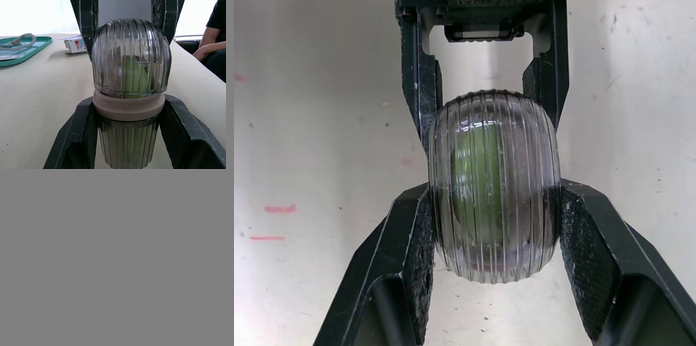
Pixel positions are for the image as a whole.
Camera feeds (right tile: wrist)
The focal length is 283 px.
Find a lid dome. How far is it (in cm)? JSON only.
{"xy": [493, 210], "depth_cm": 8.4}
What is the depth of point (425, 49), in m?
0.115
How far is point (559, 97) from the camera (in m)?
0.106
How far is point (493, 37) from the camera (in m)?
0.131
